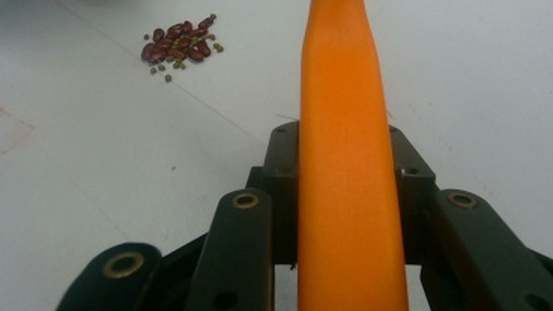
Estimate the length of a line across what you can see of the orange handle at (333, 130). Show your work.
Physical size ≈ 2.3 cm
Edges: (299, 132), (387, 129)
Apparent size = √((387 − 299)² + (132 − 129)²) = 88 px
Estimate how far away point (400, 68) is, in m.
0.25
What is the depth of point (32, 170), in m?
0.20
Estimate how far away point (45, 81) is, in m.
0.25
